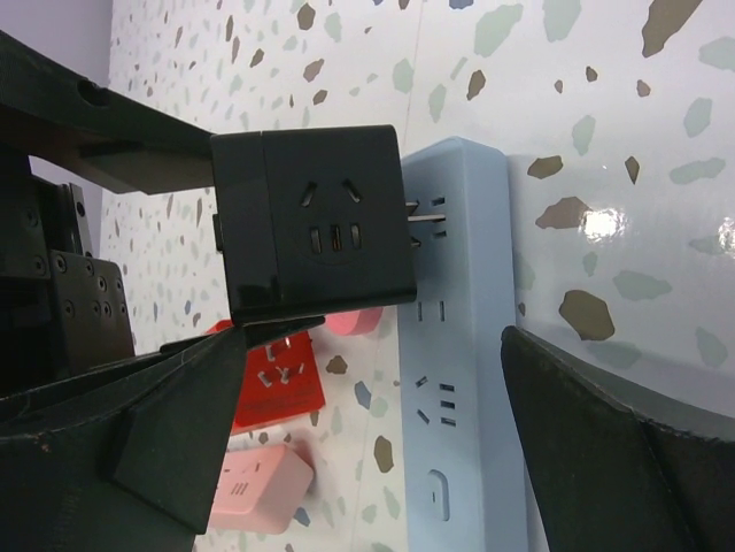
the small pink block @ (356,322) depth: 23.0 centimetres.
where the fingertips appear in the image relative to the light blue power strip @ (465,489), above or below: Above.
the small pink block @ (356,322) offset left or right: Left by 0.9 centimetres.
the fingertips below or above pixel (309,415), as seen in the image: Above.
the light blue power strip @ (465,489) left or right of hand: Right.
